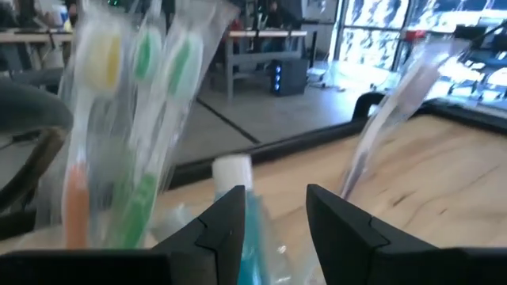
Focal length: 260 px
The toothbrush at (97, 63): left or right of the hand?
left
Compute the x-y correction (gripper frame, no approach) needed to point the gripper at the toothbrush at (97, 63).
left: 8.1 centimeters and up: 5.1 centimeters
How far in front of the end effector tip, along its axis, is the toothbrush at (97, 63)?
2.3 centimeters
